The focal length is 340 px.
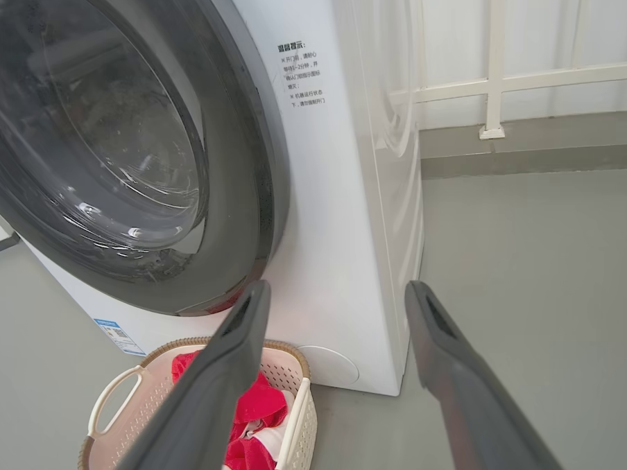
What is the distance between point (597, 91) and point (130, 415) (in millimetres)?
1372

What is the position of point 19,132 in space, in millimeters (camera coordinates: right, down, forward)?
(-379, -132, 436)

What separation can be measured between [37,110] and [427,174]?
2.980 feet

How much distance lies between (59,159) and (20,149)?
0.04 metres

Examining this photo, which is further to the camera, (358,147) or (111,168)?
(111,168)

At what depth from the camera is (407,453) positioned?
448mm

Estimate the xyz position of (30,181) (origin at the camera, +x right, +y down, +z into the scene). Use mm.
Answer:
(-379, -72, 457)

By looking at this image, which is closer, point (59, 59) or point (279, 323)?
point (59, 59)

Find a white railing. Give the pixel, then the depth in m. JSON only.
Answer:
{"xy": [493, 77], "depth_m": 0.933}

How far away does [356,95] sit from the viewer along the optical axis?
28.3 centimetres

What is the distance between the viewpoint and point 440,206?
2.945 feet

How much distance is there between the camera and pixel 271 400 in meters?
0.45

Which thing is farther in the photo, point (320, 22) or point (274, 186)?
point (274, 186)

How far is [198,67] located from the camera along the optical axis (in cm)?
24.9

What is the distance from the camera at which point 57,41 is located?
32.9 centimetres

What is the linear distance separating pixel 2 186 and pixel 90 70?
0.772 feet

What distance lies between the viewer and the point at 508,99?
1029 millimetres

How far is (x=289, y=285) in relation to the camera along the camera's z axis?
1.387 feet
